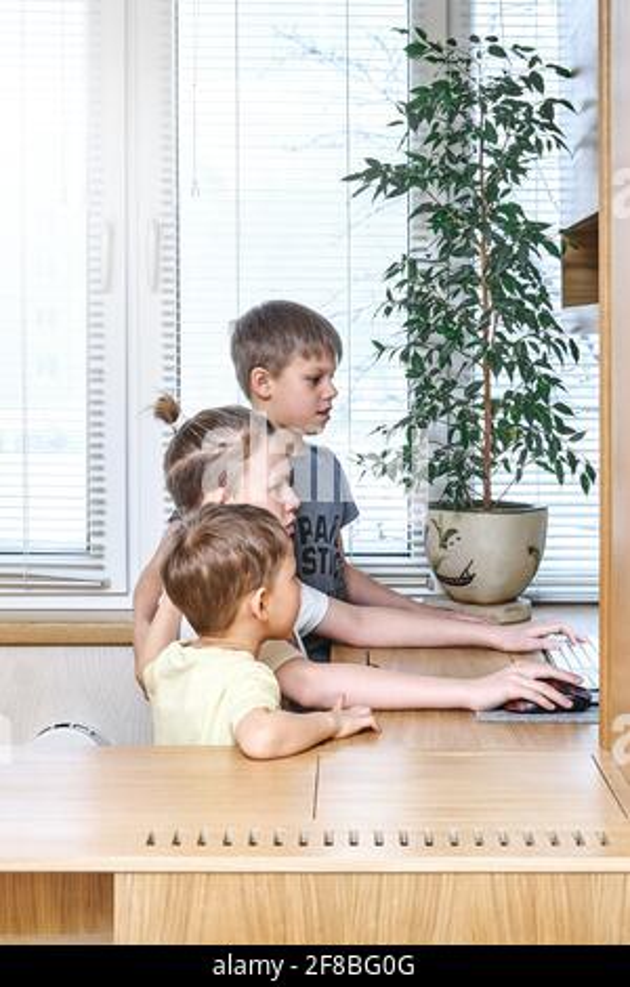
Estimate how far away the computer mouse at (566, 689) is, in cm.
198.0
